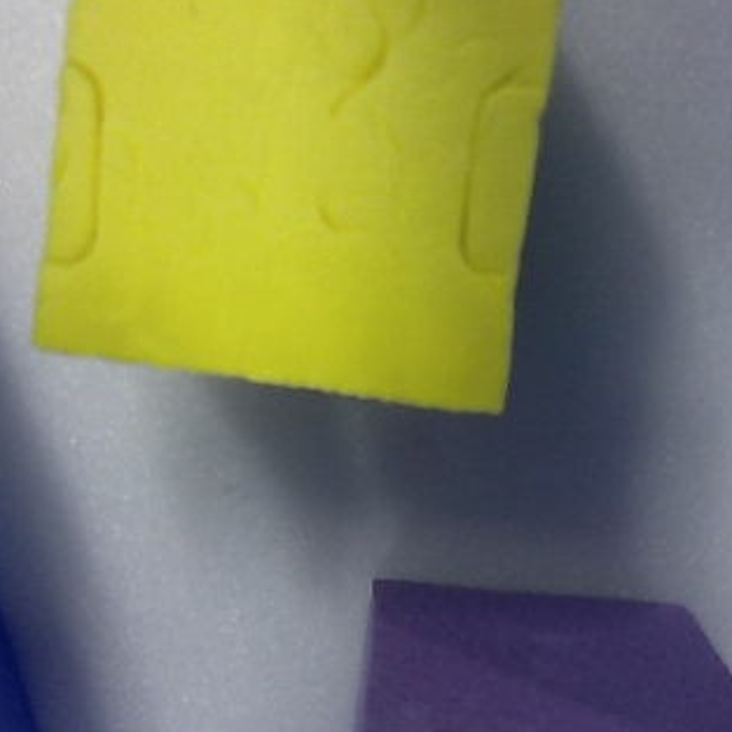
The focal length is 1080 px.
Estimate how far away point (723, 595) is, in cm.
20.4
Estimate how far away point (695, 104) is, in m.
0.19
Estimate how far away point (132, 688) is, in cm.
20.3
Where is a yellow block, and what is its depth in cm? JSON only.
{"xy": [314, 38], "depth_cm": 12.8}
